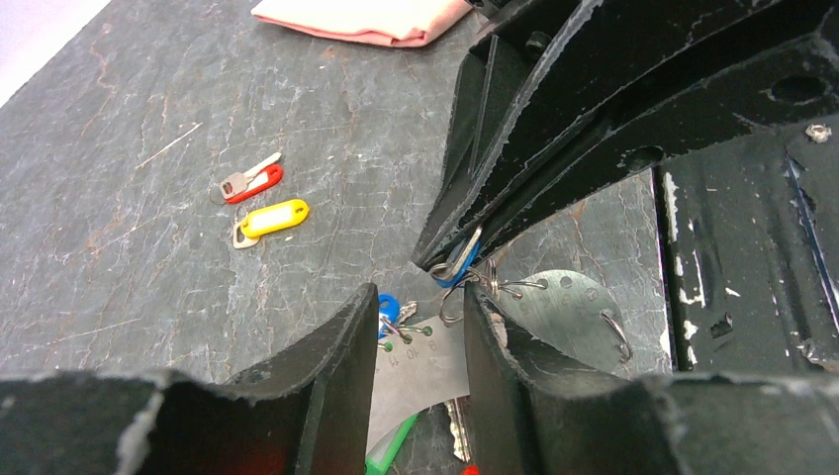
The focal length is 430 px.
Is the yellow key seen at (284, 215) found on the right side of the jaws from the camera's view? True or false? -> False.
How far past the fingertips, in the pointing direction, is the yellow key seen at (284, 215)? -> About 11.8 centimeters along the axis.
